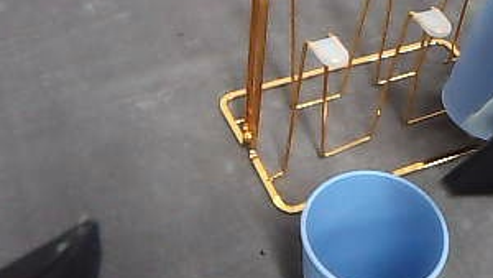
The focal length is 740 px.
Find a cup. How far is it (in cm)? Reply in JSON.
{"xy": [373, 229], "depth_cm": 47.0}
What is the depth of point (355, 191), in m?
0.449
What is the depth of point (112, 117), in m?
0.595
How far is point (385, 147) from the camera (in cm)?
60.4
